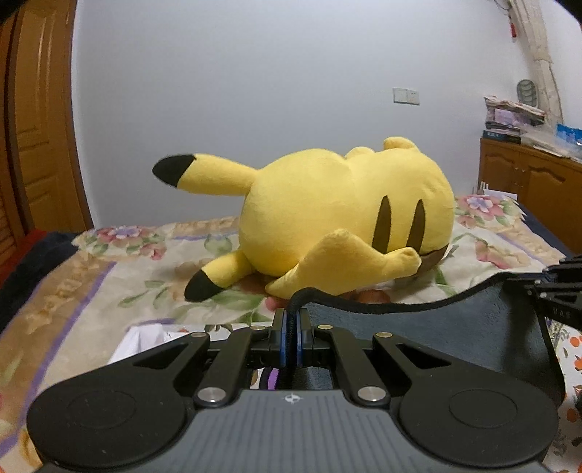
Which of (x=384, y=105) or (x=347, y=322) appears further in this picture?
(x=384, y=105)

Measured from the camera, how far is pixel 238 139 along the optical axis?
1.332 meters

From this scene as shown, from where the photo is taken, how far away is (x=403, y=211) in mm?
401

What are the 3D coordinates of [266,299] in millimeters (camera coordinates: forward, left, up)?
(426, 44, -76)

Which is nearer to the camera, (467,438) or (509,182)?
(467,438)

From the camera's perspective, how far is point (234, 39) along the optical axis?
107.8 cm

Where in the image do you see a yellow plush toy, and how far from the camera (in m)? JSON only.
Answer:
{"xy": [346, 215], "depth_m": 0.392}

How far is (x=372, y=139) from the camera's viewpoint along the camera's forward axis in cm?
138.3

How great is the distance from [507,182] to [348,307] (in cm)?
167.9

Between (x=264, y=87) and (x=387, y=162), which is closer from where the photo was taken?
(x=387, y=162)

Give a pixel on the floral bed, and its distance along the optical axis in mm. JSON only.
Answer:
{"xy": [109, 284], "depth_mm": 451}

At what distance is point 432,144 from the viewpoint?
140.4 cm

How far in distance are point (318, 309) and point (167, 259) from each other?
1.614ft

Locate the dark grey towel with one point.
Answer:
[455,328]

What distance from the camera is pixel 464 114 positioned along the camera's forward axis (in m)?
1.312

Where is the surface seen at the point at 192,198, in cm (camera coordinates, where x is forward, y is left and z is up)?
(144.5, 57.2, 30.5)

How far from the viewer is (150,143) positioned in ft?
4.192

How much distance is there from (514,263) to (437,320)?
0.455 meters

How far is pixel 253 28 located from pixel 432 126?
3.847 feet

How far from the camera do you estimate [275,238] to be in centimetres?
38.5
